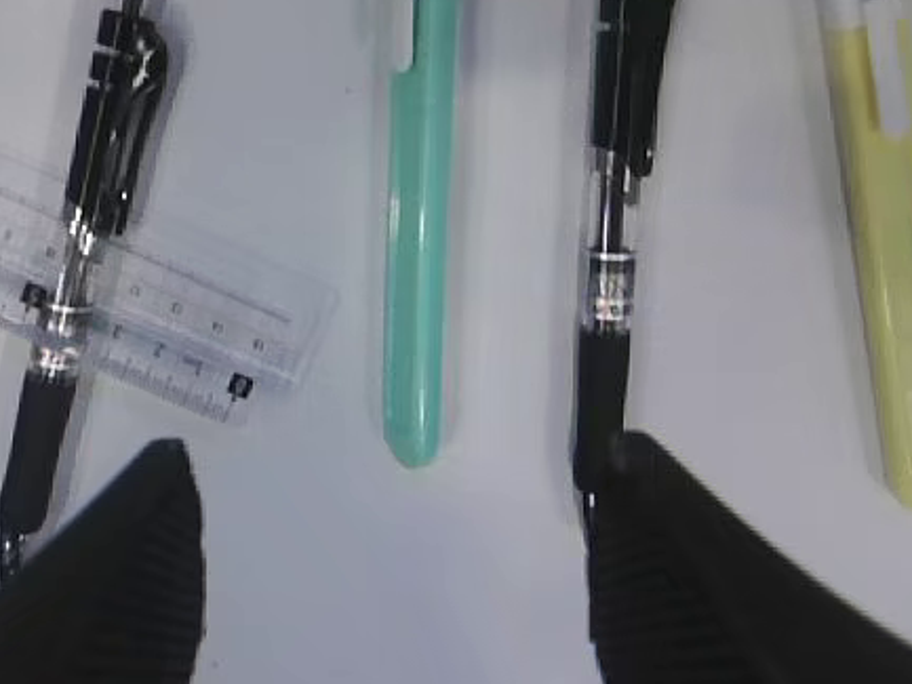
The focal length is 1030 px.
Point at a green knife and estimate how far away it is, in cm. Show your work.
Position in the image: (422, 186)
Edge pixels: (385, 179), (450, 182)
Size in pixels = sqrt((450 - 385)^2 + (182 - 179)^2) = 65 px
Real size: about 1.5 cm
Distance = focal length * real size / size in pixels = 1030 * 1.5 / 65 = 23.8 cm
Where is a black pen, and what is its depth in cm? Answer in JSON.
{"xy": [618, 245], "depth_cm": 23.2}
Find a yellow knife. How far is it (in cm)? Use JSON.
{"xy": [891, 226], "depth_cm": 22.9}
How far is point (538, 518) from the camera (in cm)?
25.5
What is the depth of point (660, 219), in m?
0.24
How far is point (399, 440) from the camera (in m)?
0.24
